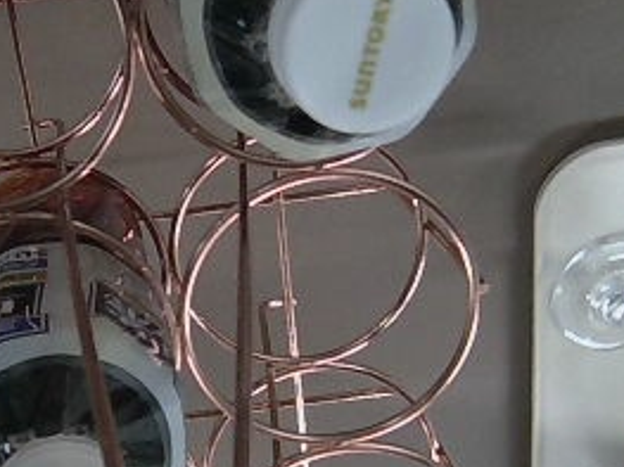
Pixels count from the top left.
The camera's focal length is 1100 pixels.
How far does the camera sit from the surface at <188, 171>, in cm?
53.3 cm.
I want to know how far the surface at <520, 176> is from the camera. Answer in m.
0.563 m.
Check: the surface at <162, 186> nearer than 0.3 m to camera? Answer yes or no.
No.
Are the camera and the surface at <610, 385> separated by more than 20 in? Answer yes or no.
Yes.
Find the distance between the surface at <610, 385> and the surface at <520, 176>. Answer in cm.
14.5 cm.
